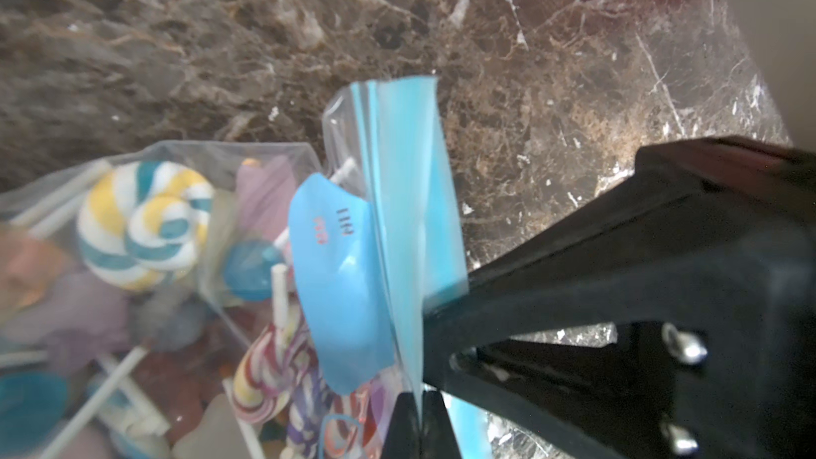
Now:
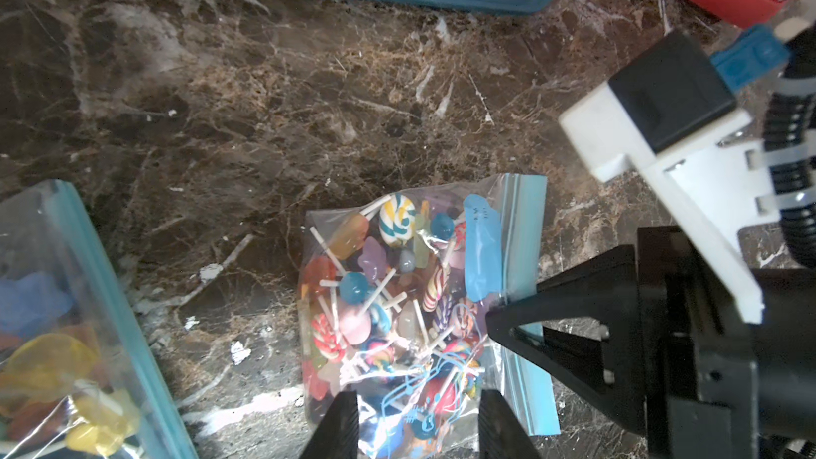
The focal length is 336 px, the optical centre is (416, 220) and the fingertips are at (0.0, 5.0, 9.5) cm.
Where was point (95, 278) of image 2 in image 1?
out of view
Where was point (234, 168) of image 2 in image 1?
[77, 70]
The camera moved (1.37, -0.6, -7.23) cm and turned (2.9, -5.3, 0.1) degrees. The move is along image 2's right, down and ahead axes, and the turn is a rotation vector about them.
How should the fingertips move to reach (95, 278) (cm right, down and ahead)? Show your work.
Match in image 1: out of view, so can't triangulate
Depth: about 13.3 cm
Right of the camera: about -12.8 cm
Down from the camera: about 2.1 cm
Offset = (right, down, depth) - fingertips = (-12.8, 2.1, 13.3) - (0.0, 5.0, 9.5) = (-12.8, -2.9, 3.8) cm
Between the fingers? no
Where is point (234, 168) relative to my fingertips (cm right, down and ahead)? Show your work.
Match in image 1: (77, 70)
Lens distortion: small
Corrected for the turn = (77, 70) rotated by (-2.9, 5.3, -0.1) degrees = (140, 102)
Shift in x = 140 - 234 = -94 px
Pixels from centre = 140 - 416 = -276 px
Depth = (focal length * move right - pixels from centre * move ahead) / shift = (336 * 1.37 - (-276) * (-7.23)) / (-94) = (460.32 - 1995.48) / (-94) = -1535.16 / (-94) = 16.3 cm
Right of the camera = (x - centre x) * depth / focal length = (234 - 416) * 16.3 / 336 = -8.8 cm
Down from the camera = (y - centre y) * depth / focal length = (168 - 220) * 16.3 / 336 = -2.5 cm
Offset = (right, down, depth) - fingertips = (-8.8, -2.5, 16.3) - (0.0, 5.0, 9.5) = (-8.8, -7.5, 6.8) cm
Between the fingers? no
